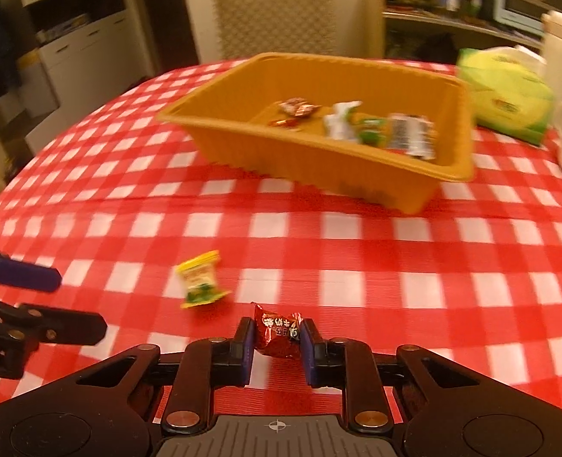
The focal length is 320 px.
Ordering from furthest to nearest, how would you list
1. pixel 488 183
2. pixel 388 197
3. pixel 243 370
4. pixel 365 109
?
pixel 365 109
pixel 488 183
pixel 388 197
pixel 243 370

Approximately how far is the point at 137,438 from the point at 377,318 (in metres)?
0.166

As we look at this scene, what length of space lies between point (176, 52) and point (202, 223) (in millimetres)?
3218

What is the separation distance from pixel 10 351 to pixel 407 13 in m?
1.075

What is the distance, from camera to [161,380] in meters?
0.081

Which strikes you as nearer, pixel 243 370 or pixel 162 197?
pixel 243 370

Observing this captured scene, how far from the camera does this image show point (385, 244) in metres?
0.225

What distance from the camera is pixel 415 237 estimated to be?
22.6 centimetres

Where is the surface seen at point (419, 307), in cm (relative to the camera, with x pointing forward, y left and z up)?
(18.8, -8.9, -4.9)

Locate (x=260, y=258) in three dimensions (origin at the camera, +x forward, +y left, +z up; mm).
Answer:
(227, 15, -21)

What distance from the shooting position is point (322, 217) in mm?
248

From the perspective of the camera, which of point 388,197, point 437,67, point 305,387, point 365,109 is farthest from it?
point 437,67

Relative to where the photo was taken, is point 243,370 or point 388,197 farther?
point 388,197

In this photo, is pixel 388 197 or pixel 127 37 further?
pixel 127 37

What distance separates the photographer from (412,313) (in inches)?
7.29

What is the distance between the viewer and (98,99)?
2.178 m

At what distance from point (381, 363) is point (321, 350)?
19 mm

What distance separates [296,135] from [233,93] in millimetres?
174

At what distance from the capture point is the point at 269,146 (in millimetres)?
253

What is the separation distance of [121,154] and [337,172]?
283mm

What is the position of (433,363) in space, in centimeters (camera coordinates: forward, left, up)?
(7.6, -4.2, -3.7)

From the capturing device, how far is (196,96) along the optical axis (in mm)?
306

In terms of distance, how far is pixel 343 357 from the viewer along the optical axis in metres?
0.090
